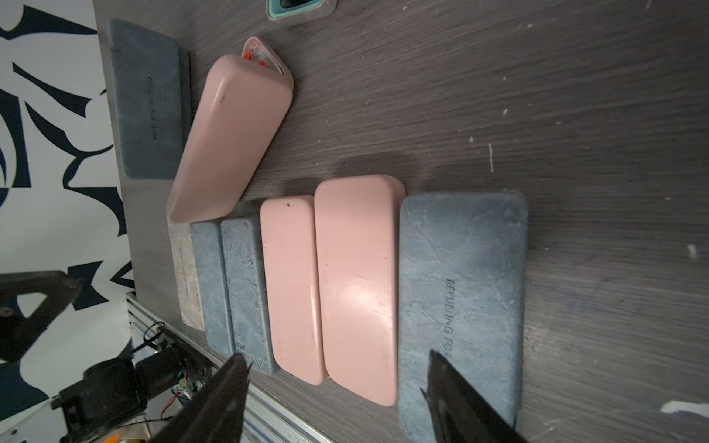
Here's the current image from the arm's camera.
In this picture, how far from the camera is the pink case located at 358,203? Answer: It's 17.7 centimetres away.
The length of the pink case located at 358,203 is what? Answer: My estimate is 16.2 centimetres.
